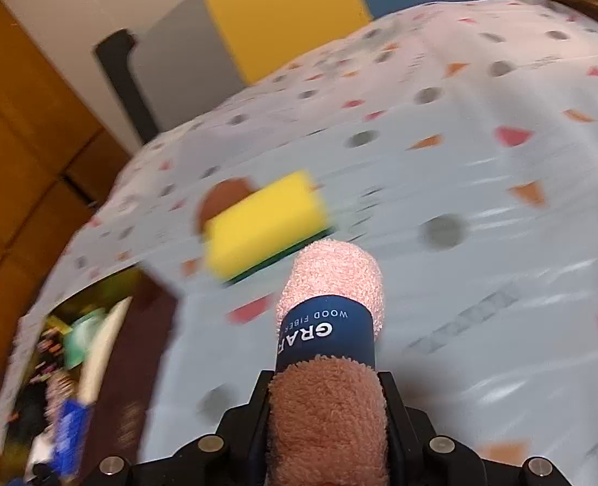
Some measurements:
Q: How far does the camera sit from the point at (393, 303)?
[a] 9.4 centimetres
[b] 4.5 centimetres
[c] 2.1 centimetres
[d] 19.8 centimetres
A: [d] 19.8 centimetres
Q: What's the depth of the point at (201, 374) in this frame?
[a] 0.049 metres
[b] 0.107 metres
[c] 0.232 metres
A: [c] 0.232 metres
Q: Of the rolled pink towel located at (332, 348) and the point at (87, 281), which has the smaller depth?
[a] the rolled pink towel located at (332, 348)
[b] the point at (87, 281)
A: [a] the rolled pink towel located at (332, 348)
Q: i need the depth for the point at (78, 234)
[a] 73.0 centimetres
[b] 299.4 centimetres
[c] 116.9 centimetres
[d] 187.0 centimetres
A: [a] 73.0 centimetres
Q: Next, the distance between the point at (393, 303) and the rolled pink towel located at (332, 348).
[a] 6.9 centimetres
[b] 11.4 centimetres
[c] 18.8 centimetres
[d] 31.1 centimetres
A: [b] 11.4 centimetres
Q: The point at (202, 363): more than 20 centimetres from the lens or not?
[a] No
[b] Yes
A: [b] Yes
